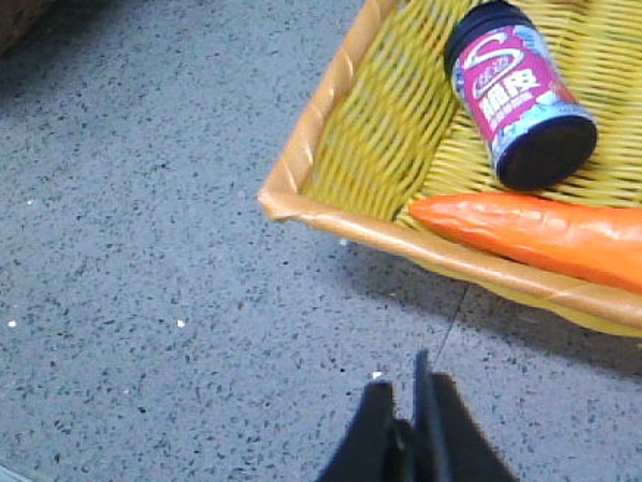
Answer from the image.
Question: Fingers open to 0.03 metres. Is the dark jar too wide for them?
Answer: Yes.

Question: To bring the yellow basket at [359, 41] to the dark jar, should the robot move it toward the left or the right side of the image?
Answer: right

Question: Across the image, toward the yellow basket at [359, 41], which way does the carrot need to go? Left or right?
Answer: left

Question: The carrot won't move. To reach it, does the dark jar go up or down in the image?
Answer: down

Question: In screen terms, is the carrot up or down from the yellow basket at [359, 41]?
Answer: down

